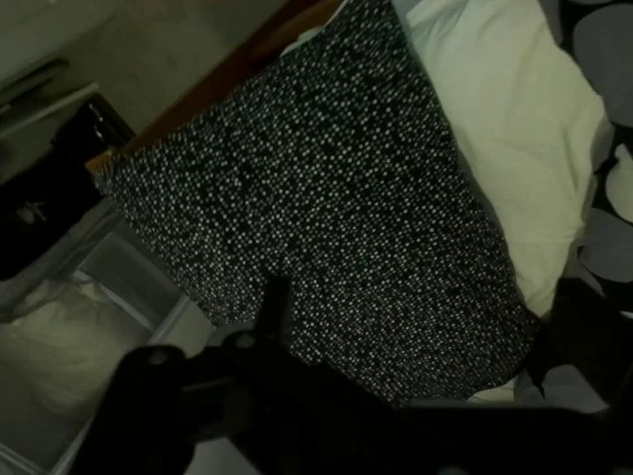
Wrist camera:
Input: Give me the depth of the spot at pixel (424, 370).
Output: 716 mm
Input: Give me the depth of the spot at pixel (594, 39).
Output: 422 mm
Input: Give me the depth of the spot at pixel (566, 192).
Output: 612 mm
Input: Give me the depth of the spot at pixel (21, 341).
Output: 1598 mm
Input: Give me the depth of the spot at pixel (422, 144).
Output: 578 mm
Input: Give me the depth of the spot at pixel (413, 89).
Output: 563 mm
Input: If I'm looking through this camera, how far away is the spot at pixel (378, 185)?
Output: 583 mm
